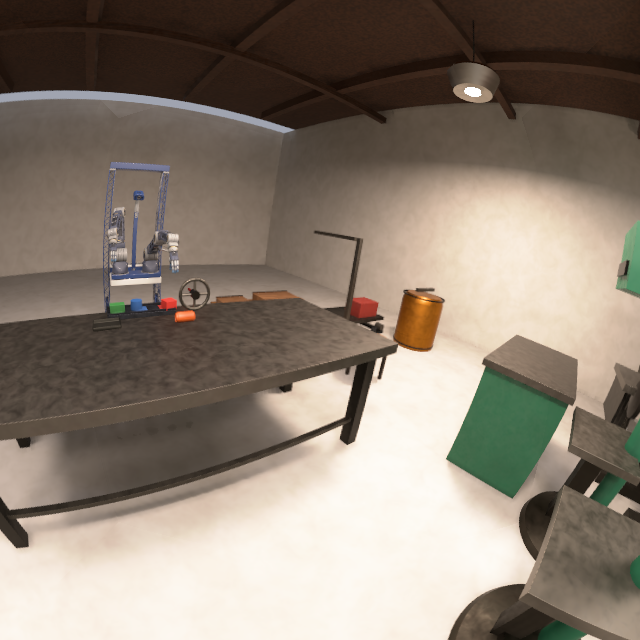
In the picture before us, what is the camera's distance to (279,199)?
899.6cm

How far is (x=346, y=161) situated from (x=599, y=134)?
5.716 m

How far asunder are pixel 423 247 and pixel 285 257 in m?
4.688

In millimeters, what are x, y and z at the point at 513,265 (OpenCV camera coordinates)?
(3228, -909, 4202)

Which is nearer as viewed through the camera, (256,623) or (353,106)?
(256,623)

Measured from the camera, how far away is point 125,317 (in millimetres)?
1572

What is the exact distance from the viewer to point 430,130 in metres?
4.923

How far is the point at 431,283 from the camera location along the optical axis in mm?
5466

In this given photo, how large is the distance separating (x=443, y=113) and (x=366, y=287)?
4232mm

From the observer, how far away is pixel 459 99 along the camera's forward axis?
4.159 meters

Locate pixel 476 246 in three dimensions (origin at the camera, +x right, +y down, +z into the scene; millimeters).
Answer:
(2769, -1300, 4676)

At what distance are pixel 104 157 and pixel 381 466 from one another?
8709mm

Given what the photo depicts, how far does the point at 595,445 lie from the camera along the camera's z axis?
1036mm

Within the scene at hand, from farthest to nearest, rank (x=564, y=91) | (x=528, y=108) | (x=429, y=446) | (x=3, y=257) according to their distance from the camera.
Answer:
(x=3, y=257)
(x=528, y=108)
(x=564, y=91)
(x=429, y=446)

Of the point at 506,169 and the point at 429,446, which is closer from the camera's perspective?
the point at 429,446

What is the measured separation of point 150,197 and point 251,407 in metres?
7.186

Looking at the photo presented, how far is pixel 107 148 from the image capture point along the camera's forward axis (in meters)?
5.422

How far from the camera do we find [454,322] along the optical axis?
16.967 feet

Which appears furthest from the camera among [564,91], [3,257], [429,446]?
[3,257]

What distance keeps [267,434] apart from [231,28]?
5.390 m

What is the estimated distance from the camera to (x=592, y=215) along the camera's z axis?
3013mm

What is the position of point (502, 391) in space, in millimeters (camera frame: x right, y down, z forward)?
(1218, 477, 1696)
